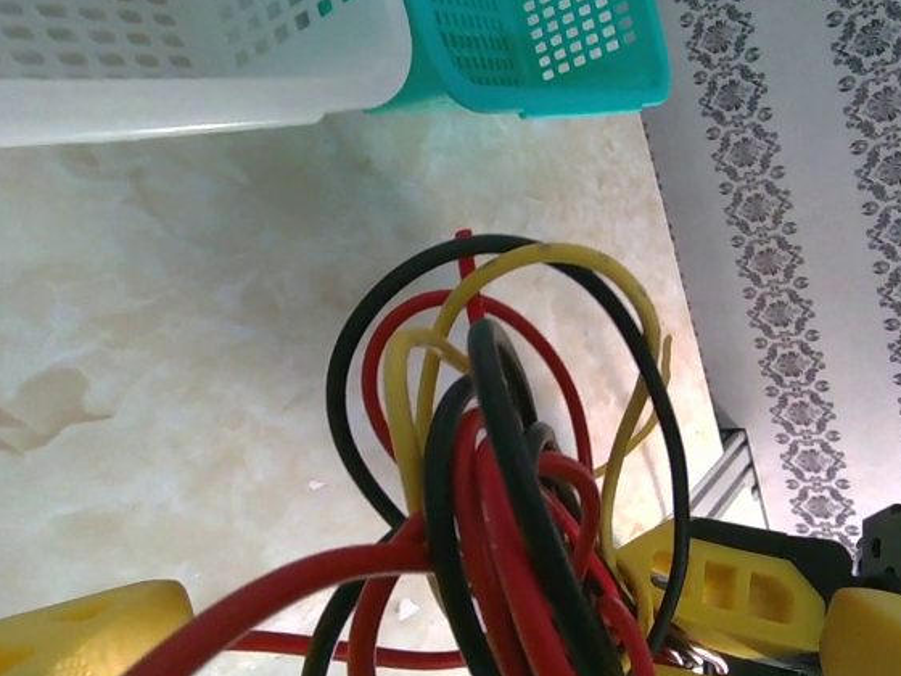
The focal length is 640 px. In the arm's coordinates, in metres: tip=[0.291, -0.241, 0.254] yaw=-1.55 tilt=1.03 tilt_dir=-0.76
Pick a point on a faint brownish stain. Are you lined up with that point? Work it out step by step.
Faint brownish stain: at (47, 404)
Going straight down, the gripper lands at: (49, 549)
Error right in the picture ≈ -0.008 m
Error up in the picture ≈ 0.057 m
Picture right, in the arm's axes = (cos(yaw), sin(yaw)) = (cos(-1.55), sin(-1.55)) = (0.021, -1.000)
Picture up, in the arm's axes = (-sin(yaw), cos(yaw)) = (1.000, 0.021)
Move = error right × picture right + error up × picture up = -0.008 × (0.021, -1.000) + 0.057 × (1.000, 0.021) = (0.057, 0.009) m
Target = tip + move = (0.291, -0.241) + (0.057, 0.009) = (0.348, -0.232) m
Distance to move = √(0.057² + 0.009²) = 0.058 m
Lined up (within 0.02 m)? 0.058 ≥ 0.02, so no
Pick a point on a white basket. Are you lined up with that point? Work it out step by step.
White basket: at (92, 66)
Going straight down, the gripper lands at: (49, 549)
Error right in the picture ≈ -0.013 m, ignoring height (the point only appears right of the landing spot because of the viewpoint)
Error up in the picture ≈ 0.203 m
Picture right, in the arm's axes = (cos(yaw), sin(yaw)) = (cos(-1.55), sin(-1.55)) = (0.021, -1.000)
Picture up, in the arm's axes = (-sin(yaw), cos(yaw)) = (1.000, 0.021)
Move = error right × picture right + error up × picture up = -0.013 × (0.021, -1.000) + 0.203 × (1.000, 0.021) = (0.203, 0.017) m
Target = tip + move = (0.291, -0.241) + (0.203, 0.017) = (0.494, -0.224) m
Distance to move = √(0.203² + 0.017²) = 0.204 m
Lined up (within 0.02 m)? 0.204 ≥ 0.02, so no
